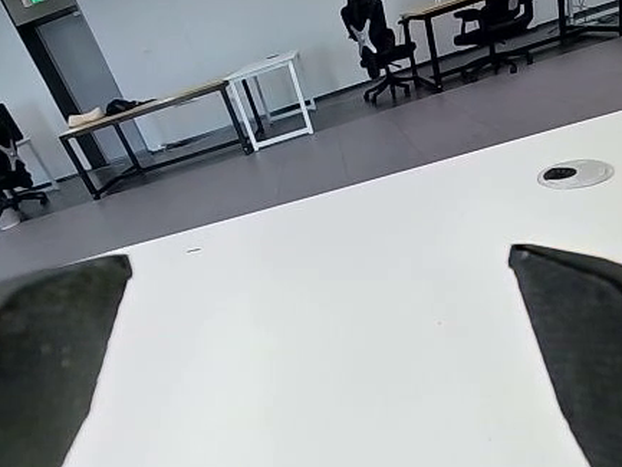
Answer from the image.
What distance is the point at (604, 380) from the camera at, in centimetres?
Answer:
Looks like 6.8 centimetres.
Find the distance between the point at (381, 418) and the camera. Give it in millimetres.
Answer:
235 millimetres or so.
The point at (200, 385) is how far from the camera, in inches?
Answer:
That's 11.8 inches.
